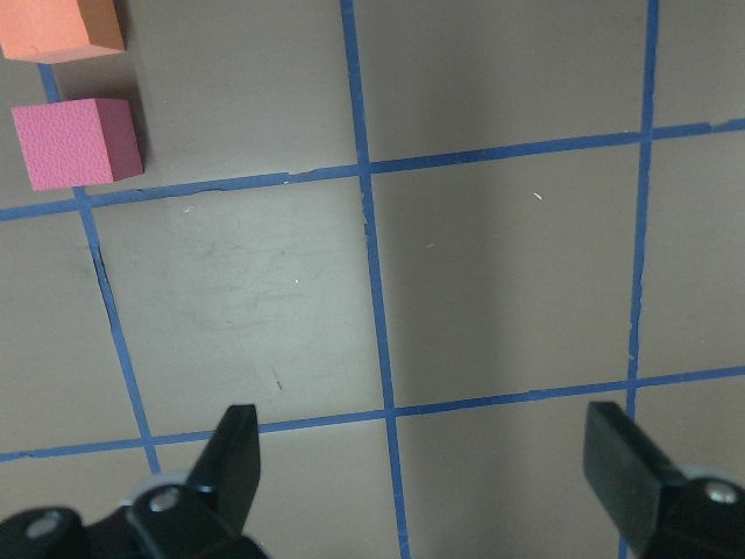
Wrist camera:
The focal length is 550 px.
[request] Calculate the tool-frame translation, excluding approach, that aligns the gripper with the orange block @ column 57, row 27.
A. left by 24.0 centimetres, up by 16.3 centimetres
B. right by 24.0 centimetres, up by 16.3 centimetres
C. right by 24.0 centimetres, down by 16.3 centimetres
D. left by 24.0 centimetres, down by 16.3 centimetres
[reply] A. left by 24.0 centimetres, up by 16.3 centimetres
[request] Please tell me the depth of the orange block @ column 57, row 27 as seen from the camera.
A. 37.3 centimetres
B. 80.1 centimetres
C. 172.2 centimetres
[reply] A. 37.3 centimetres
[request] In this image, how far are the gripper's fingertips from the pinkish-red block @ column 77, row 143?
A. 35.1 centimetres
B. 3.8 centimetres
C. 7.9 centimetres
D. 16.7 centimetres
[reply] A. 35.1 centimetres
